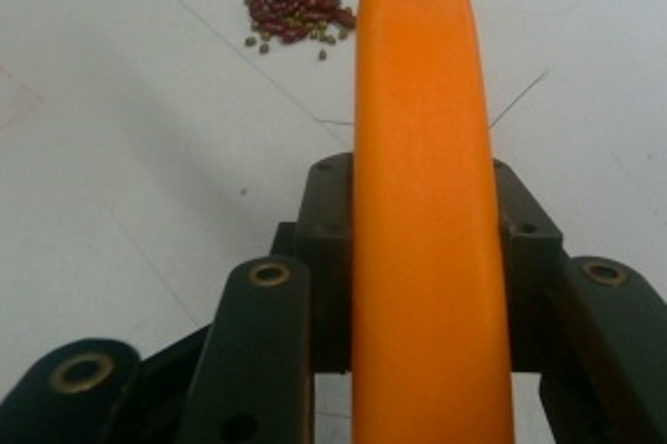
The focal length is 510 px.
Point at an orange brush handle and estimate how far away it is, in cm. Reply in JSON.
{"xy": [431, 368], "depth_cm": 6.8}
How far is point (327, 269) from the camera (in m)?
0.078
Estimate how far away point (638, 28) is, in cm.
27.9
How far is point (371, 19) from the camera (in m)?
0.096
